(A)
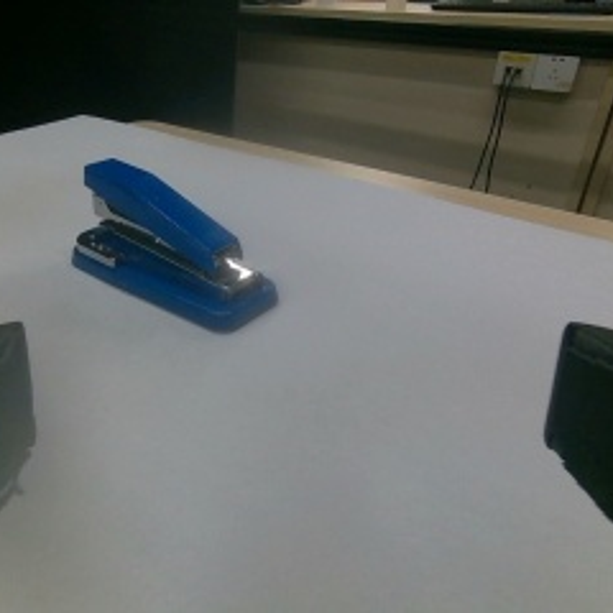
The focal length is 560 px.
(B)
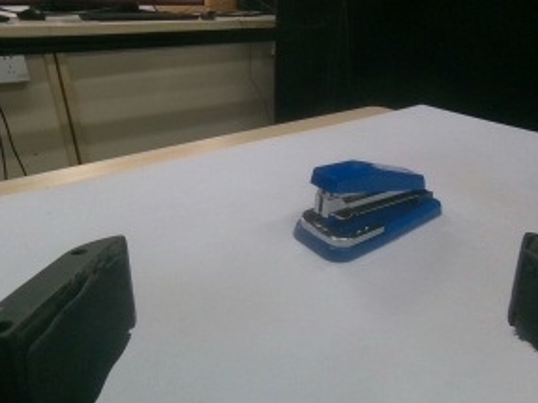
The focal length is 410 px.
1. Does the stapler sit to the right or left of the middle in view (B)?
Right.
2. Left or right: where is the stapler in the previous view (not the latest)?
Left.
